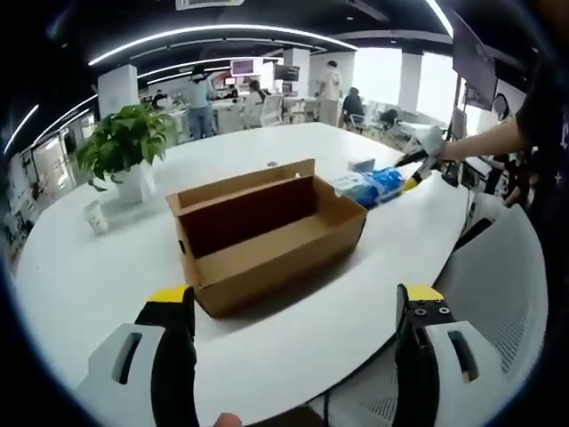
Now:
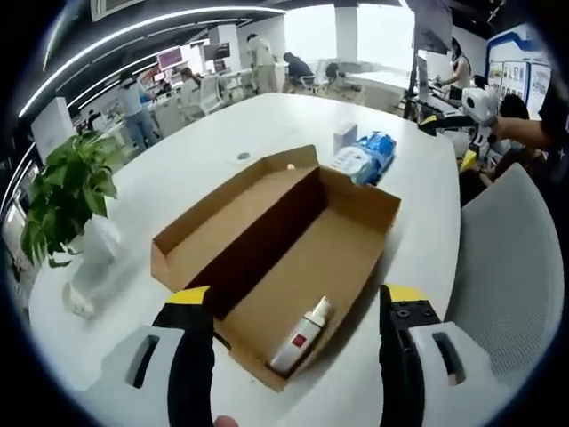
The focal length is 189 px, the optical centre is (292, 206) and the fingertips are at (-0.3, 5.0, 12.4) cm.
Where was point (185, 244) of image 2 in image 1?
[198, 204]
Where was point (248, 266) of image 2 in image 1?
[232, 228]
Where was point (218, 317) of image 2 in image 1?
[195, 255]
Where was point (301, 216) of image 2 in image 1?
[290, 211]
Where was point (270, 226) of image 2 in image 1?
[259, 204]
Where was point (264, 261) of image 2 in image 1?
[247, 231]
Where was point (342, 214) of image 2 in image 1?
[325, 221]
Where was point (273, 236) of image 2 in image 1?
[259, 213]
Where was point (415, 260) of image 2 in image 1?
[376, 273]
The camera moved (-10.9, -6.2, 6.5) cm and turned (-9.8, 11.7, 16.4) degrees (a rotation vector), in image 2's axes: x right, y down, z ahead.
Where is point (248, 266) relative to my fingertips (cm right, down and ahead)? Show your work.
In image 1: (232, 228)
Lens distortion: small
Without the rotation = (232, 228) rotated by (9.8, -11.7, -16.4) degrees = (192, 219)
Shift in x = 192 - 248 = -56 px
Pixels from centre = 192 - 292 = -100 px
Depth = (focal length * move right - pixels from centre * move ahead) / shift = (189 * (-10.9) - (-100) * 6.5) / (-56) = (-2060.1 - (-650)) / (-56) = -1410.1 / (-56) = 25.2 cm
Right of the camera ≈ -6.3 cm
Down from the camera ≈ 8.5 cm
Offset = (right, down, depth) - fingertips = (-6.3, 8.5, 25.2) - (-0.3, 5.0, 12.4) = (-6.0, 3.5, 12.8) cm
If I closed now, would that point be between the fingertips? no
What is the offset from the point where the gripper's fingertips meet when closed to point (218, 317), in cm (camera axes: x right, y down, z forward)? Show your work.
In image 1: (195, 255)
Lens distortion: too large to triangulate
Depth ≈ 22.7 cm
Right of the camera ≈ -11.0 cm
Down from the camera ≈ 16.3 cm
Offset = (right, down, depth) - fingertips = (-11.0, 16.3, 22.7) - (-0.3, 5.0, 12.4) = (-10.7, 11.3, 10.3) cm
If I closed now, would that point be between the fingertips? no
